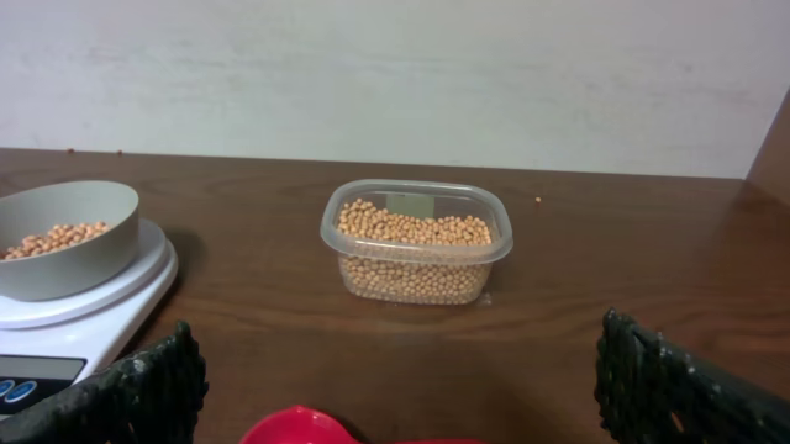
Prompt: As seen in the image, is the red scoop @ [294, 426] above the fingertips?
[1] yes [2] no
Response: [2]

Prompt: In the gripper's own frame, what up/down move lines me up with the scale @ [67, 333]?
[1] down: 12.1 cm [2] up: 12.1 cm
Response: [1]

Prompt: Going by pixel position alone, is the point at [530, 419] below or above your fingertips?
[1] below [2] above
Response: [1]

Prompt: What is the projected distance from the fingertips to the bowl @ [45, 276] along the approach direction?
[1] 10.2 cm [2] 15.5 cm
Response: [2]

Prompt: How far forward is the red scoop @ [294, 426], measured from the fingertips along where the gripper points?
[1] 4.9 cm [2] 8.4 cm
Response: [2]

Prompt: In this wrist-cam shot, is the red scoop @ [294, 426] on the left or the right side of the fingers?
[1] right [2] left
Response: [2]

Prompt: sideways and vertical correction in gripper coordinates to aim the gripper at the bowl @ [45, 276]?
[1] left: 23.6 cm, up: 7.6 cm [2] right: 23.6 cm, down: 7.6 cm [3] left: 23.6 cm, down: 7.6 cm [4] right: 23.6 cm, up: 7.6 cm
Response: [3]

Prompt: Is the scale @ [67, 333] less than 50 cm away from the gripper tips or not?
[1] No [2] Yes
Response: [2]

